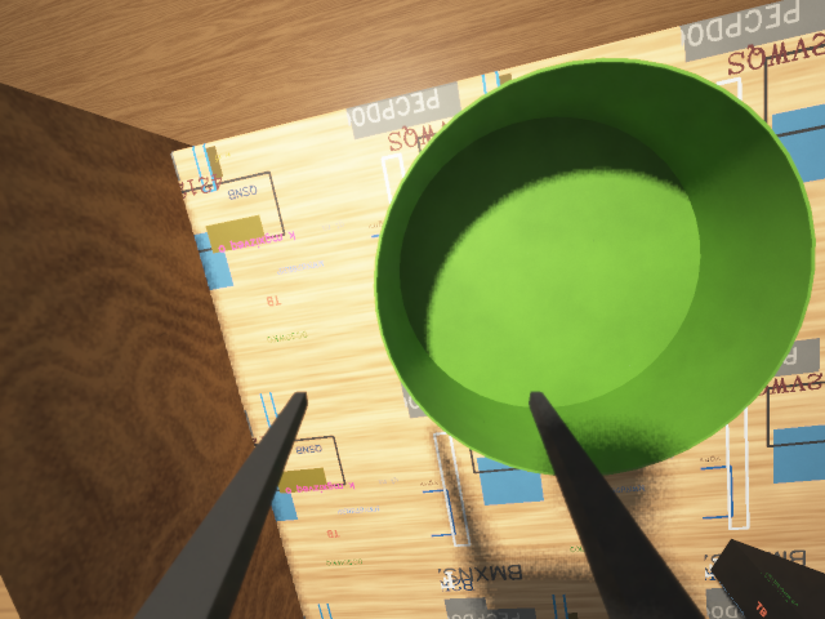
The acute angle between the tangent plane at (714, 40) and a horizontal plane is 0 degrees.
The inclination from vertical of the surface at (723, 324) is 1 degree.
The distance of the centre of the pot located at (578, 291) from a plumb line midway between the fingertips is 3.1 in.
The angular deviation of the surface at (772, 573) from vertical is 0 degrees.
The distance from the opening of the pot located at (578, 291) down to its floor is 3.0 in.
